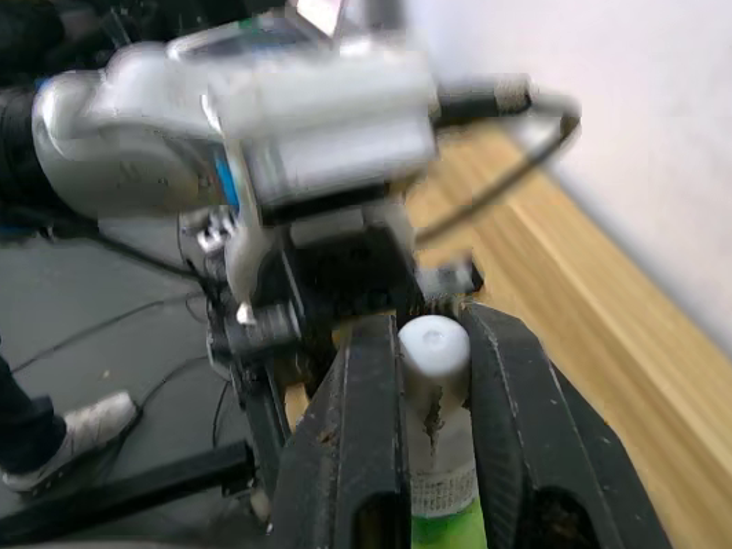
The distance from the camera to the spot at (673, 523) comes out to 27.2 cm.
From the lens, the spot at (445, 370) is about 8.7 cm away.
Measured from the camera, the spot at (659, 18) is 39.0 cm away.
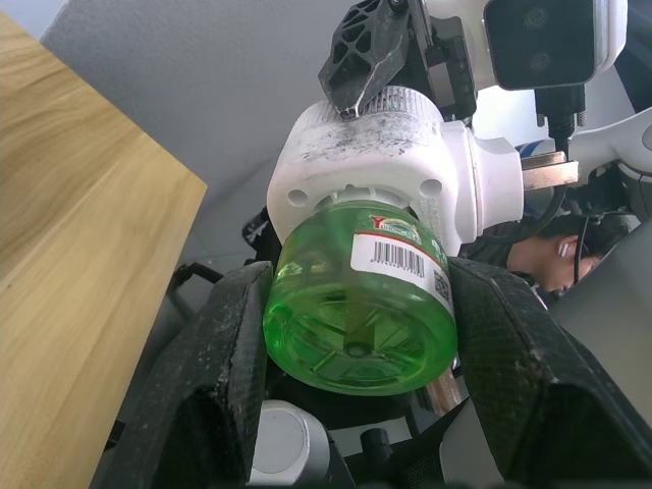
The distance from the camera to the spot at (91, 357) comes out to 26.6 cm.
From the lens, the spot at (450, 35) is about 14.7 cm away.
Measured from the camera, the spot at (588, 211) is 28.6 cm away.
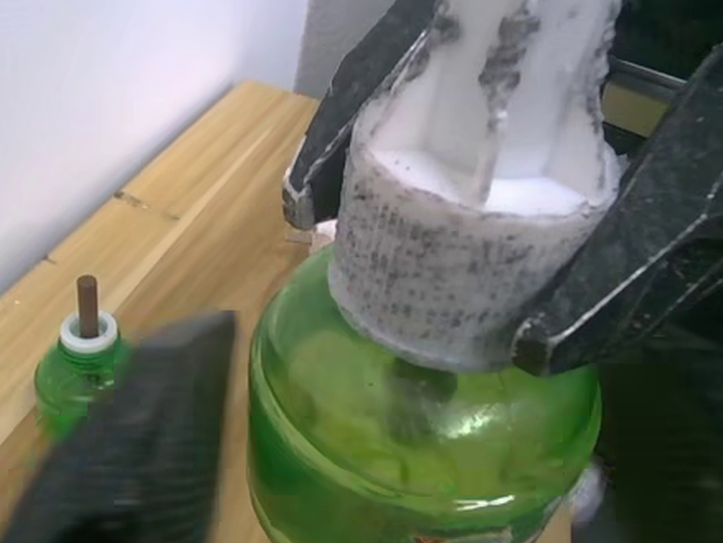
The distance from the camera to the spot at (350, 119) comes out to 7.7 cm.
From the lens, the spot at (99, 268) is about 34.7 cm away.
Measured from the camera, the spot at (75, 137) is 36.4 cm away.
